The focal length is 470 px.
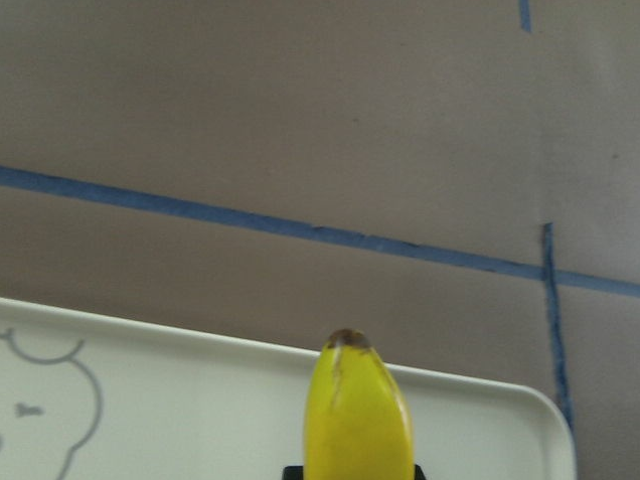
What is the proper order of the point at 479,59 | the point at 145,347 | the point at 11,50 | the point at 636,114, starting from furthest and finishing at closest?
the point at 636,114 → the point at 479,59 → the point at 11,50 → the point at 145,347

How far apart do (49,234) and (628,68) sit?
47.3 centimetres

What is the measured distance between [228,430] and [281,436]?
0.086 ft

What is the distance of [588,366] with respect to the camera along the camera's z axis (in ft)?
1.015

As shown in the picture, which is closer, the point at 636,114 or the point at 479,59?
the point at 479,59

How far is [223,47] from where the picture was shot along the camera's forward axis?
0.286m

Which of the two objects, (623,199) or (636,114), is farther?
(636,114)

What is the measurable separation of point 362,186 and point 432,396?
0.130 meters

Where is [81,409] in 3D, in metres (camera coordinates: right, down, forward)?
(-0.107, 0.076, 0.208)

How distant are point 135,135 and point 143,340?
11.0 cm

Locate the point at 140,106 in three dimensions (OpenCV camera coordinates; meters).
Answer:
(-0.099, -0.074, 0.258)

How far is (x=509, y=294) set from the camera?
0.305m

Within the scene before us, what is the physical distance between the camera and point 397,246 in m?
0.287

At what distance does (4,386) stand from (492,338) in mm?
260

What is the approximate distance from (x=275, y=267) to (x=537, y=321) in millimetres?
179

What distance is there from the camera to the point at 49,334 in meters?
0.211

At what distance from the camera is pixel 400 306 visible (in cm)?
27.6

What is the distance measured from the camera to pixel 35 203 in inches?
8.95

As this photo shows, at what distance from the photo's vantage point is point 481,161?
1.077 ft

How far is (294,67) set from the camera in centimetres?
29.8

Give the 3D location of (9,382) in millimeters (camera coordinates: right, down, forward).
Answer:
(-135, 62, 202)

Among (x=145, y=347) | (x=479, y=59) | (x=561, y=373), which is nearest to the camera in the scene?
(x=145, y=347)
